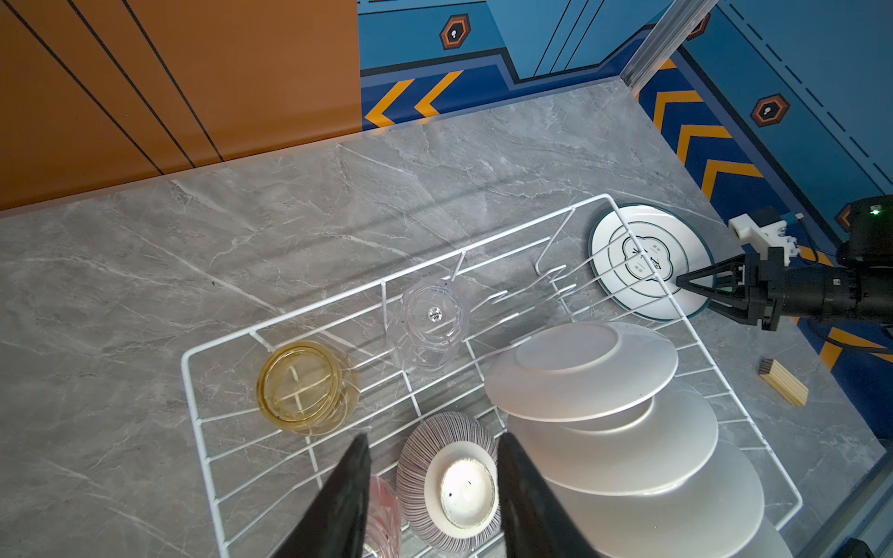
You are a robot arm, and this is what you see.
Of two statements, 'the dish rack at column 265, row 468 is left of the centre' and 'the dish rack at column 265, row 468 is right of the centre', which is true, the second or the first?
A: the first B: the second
A: the first
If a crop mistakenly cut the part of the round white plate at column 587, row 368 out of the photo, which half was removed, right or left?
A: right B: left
A: right
